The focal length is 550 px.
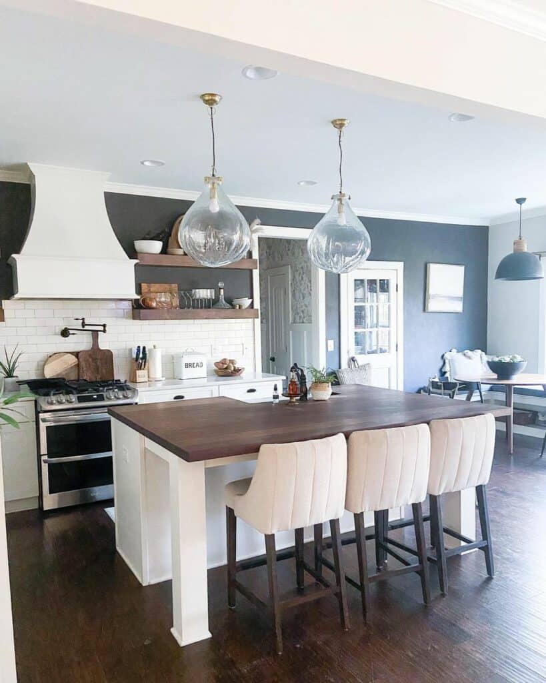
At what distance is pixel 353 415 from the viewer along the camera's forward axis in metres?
2.98

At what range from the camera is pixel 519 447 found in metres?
5.83

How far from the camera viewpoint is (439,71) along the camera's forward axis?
213 centimetres

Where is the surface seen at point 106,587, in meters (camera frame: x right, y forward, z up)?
(-0.90, 2.95, -1.33)

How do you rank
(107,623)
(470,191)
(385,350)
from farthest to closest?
(385,350)
(470,191)
(107,623)

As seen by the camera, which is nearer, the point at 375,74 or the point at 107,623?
the point at 375,74

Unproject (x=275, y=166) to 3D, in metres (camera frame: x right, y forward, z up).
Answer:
(0.02, 4.45, 1.43)

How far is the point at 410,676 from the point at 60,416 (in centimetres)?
299

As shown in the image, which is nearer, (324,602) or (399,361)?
(324,602)

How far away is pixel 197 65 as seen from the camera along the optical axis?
104 inches

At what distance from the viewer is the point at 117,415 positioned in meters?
3.12

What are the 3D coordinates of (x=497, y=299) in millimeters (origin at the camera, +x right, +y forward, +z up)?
(3001, 7320, 567)

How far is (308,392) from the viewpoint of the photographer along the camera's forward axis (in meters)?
3.64

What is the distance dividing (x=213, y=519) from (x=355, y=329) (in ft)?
12.3

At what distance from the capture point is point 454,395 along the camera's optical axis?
629cm

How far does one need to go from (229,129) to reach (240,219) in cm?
86

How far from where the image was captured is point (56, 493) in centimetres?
415

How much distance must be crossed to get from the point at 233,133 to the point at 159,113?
1.83ft

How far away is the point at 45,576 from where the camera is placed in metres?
3.12

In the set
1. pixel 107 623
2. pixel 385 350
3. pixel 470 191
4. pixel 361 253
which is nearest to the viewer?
pixel 107 623

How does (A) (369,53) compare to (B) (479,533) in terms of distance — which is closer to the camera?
(A) (369,53)

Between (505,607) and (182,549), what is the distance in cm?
161

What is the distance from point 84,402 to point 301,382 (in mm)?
1785
